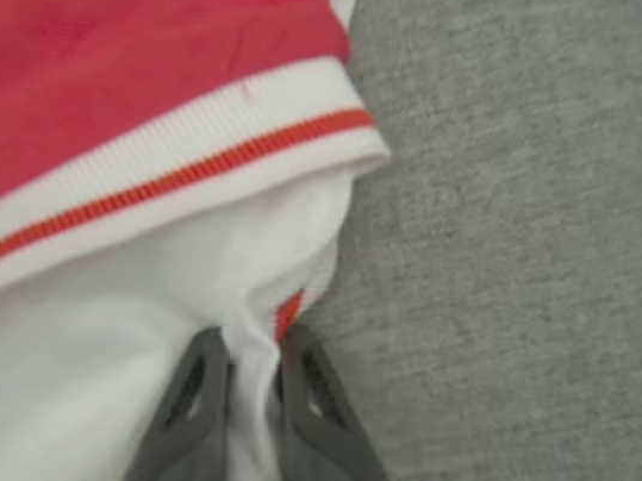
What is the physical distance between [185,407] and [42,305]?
30mm

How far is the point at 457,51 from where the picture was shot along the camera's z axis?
0.347 ft

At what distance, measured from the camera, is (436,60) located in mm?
106

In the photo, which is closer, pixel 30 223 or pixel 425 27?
pixel 30 223

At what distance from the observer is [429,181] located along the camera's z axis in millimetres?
101

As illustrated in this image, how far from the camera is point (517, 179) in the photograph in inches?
3.97

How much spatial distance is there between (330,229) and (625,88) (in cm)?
5.4

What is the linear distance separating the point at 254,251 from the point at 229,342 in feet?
0.05

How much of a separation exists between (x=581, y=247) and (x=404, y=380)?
34 millimetres

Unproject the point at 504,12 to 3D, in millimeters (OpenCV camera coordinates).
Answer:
(30, -38, 107)

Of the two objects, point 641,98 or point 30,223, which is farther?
point 641,98

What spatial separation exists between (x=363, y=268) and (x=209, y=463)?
0.04m

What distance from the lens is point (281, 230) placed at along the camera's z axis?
0.09 m

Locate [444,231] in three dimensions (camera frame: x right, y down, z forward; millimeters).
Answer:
(19, -1, 99)

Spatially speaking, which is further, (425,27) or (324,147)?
(425,27)

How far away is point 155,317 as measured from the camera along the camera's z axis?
9.0 centimetres

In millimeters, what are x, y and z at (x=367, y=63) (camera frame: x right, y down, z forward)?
(7, -30, 106)

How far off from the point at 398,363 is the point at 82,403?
51mm

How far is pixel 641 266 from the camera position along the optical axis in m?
0.10

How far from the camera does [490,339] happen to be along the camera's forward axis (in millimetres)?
96

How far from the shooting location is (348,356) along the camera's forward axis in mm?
95
